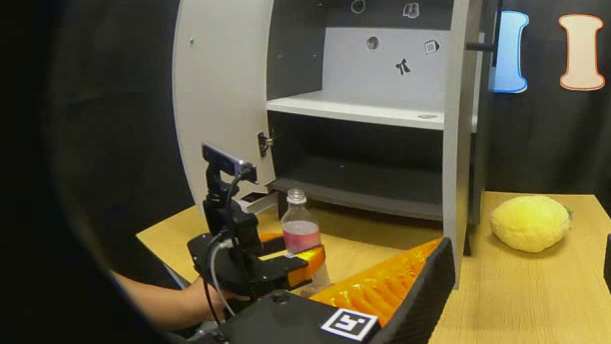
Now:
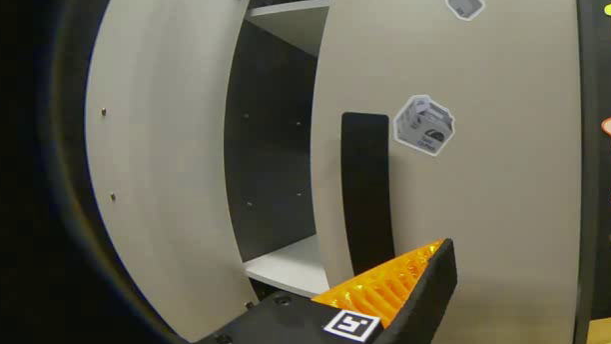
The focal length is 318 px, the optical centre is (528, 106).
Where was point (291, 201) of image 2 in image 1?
[307, 60]
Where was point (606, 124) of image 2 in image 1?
[562, 19]
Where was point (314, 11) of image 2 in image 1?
out of view
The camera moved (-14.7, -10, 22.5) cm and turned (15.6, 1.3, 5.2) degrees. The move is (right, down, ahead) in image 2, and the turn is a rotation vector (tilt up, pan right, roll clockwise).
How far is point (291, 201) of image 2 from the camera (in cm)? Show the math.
Match in image 1: (307, 60)
Lens distortion: too large to triangulate
Depth ~ 49.9 cm
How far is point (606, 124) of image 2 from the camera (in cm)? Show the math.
Match in image 1: (562, 19)
Lens distortion: too large to triangulate
Depth ~ 89.4 cm
